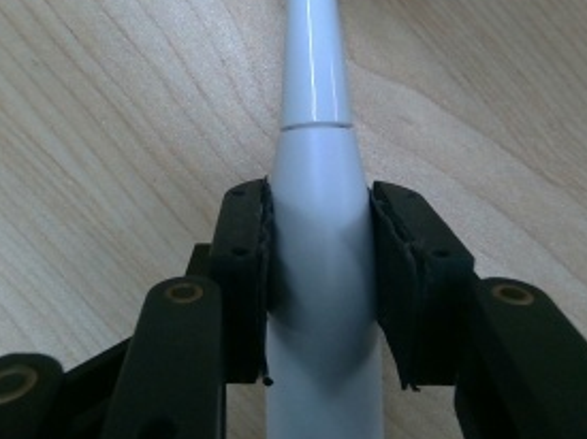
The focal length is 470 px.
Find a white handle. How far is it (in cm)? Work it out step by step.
Position in the image: (316, 254)
Opposite edges: (272, 191), (368, 188)
Size in pixels = √((368 − 272)² + (191 − 188)²) = 96 px
Physical size ≈ 1.9 cm
Distance from the camera = focal length × physical size / size in pixels = 470 × 1.9 / 96 = 9.3 cm
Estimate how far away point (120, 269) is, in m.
0.116
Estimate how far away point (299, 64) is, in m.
0.089
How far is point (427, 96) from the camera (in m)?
0.116
